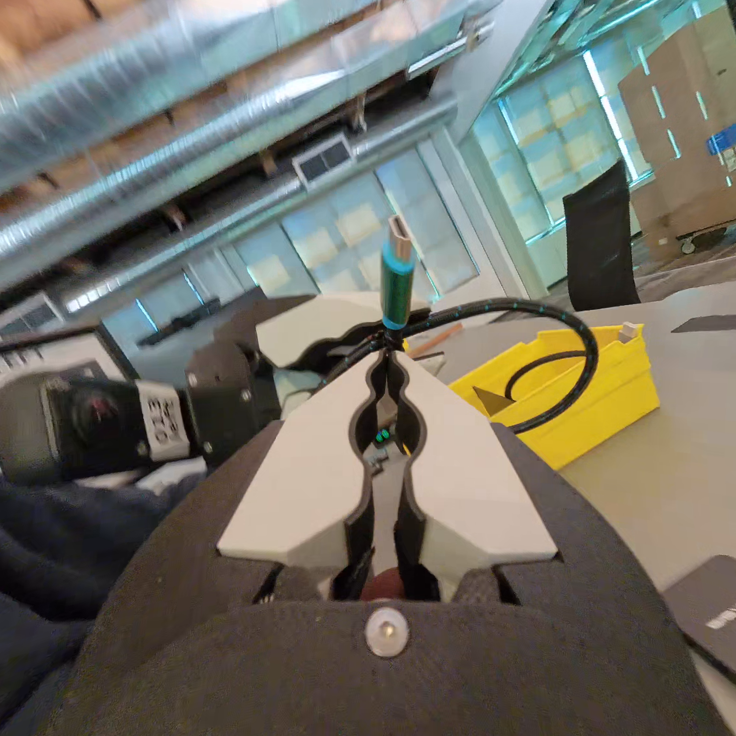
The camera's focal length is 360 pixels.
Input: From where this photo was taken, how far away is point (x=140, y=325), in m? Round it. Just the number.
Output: 4.83
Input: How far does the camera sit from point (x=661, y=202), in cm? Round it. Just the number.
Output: 332
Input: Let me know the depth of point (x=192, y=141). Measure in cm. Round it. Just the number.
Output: 289
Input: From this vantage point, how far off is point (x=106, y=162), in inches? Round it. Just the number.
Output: 113
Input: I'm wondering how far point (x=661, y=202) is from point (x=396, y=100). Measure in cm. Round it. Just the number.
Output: 330
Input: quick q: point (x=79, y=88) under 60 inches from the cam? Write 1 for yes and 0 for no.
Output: 0
